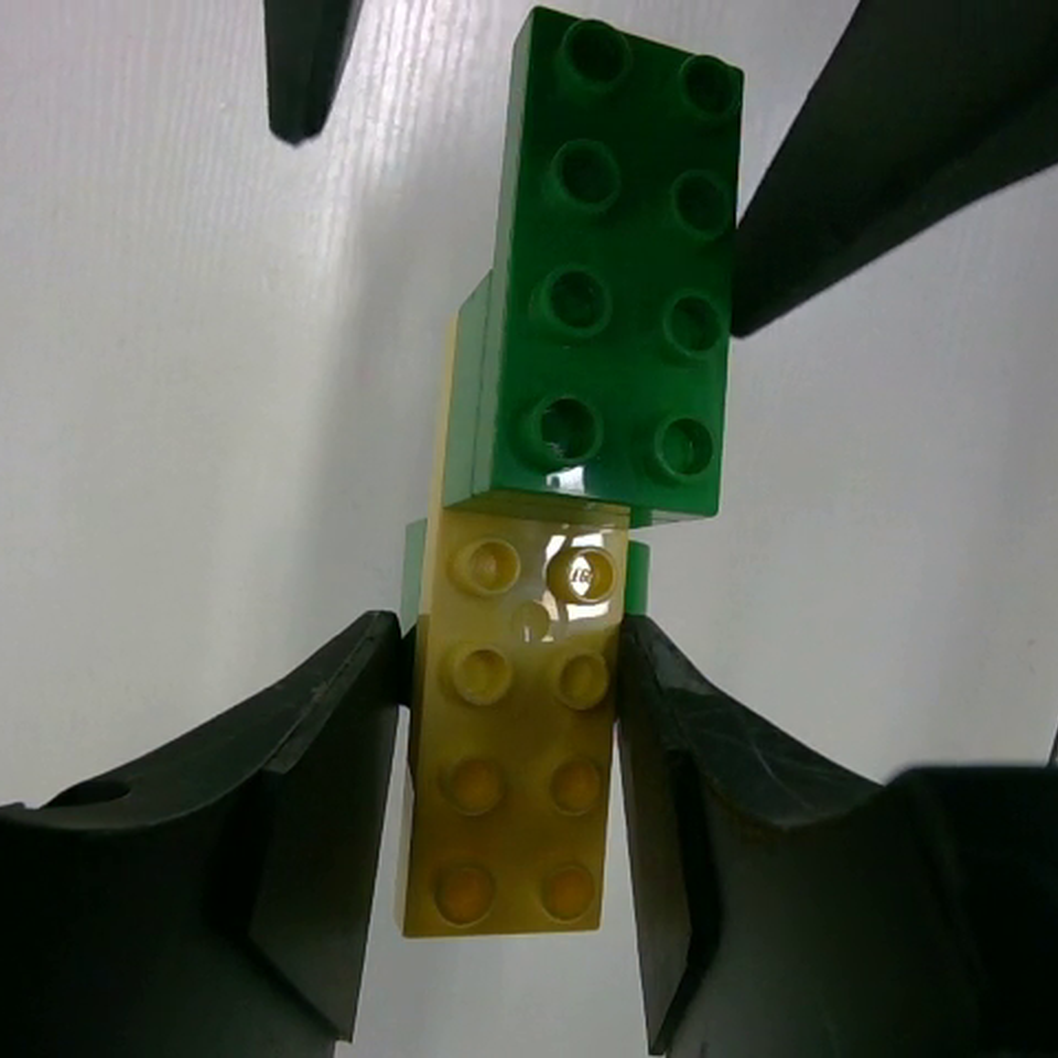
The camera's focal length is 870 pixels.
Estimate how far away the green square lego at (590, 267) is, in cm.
11.8
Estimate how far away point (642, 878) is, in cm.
11.4
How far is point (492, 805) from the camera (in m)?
0.131
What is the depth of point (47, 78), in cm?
27.8
